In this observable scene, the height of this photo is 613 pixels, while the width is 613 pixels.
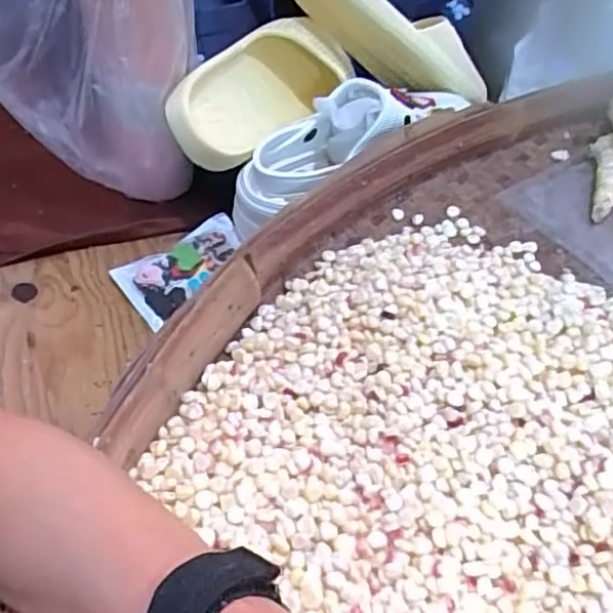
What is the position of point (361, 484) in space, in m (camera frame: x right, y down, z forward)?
(0.030, 0.101, 0.365)

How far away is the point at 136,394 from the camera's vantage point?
352mm

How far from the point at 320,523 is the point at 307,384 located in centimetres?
9.0

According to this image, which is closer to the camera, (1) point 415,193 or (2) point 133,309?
(2) point 133,309

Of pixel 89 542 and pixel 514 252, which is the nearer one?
pixel 89 542

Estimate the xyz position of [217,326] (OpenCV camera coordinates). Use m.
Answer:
(-0.058, 0.013, 0.406)

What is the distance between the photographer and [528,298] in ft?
1.479

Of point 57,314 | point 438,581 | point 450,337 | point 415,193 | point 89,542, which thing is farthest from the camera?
point 415,193

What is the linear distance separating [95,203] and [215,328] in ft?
0.783

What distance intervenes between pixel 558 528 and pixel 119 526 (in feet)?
0.796

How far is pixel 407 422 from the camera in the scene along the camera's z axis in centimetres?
38.9

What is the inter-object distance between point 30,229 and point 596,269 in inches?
18.29

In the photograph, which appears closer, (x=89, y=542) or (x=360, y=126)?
(x=89, y=542)

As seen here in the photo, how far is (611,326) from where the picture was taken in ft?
1.454

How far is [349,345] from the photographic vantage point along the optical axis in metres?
0.423

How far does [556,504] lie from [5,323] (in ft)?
1.319

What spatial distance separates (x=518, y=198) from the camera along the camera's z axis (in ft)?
1.773

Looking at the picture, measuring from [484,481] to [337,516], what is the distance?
0.086 metres

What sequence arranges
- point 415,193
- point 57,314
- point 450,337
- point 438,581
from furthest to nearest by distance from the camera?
point 415,193 → point 57,314 → point 450,337 → point 438,581

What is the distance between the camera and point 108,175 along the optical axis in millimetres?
539

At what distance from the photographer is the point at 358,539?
34.2 cm

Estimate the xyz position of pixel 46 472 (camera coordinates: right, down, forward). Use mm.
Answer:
(-106, 68, 250)

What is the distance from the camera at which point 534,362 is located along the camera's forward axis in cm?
42.1
